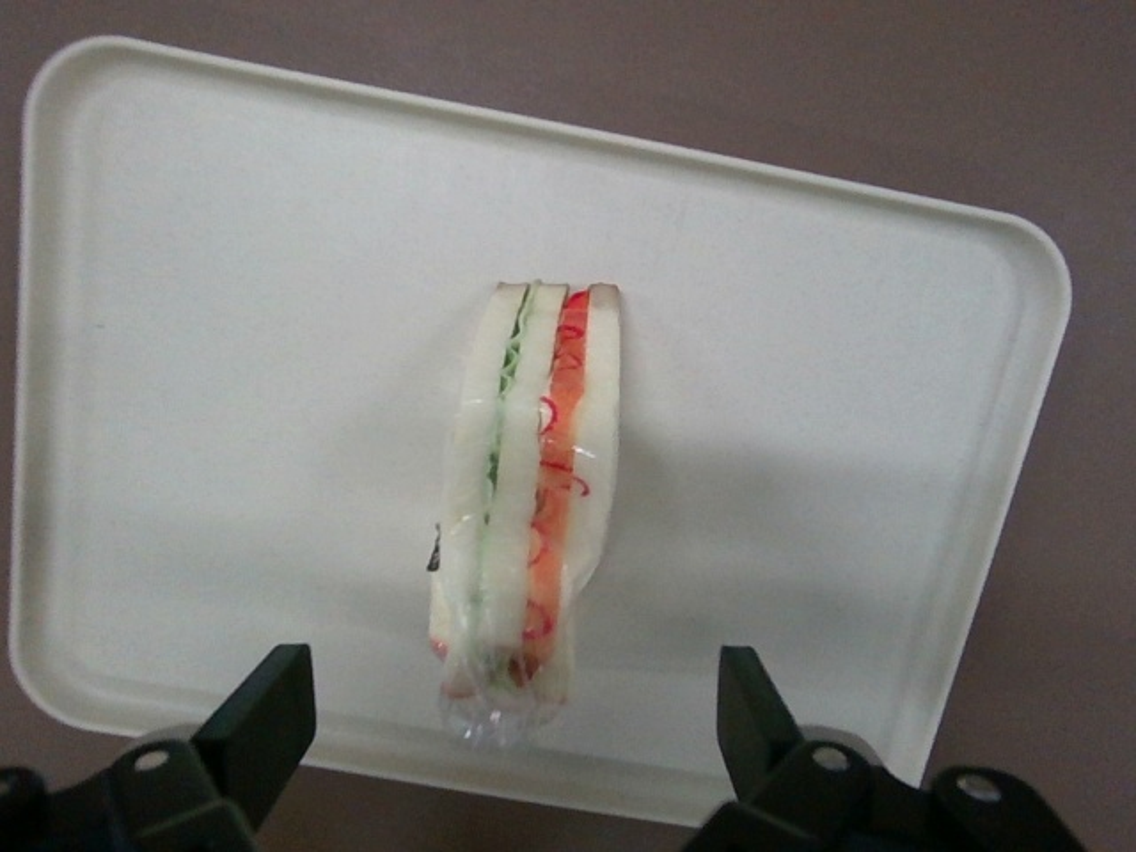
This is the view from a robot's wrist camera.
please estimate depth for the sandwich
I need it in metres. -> Approximately 0.20 m
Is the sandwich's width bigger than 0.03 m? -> Yes
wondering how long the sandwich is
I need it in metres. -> Approximately 0.15 m
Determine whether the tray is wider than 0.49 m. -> No
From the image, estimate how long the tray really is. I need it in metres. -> Approximately 0.39 m
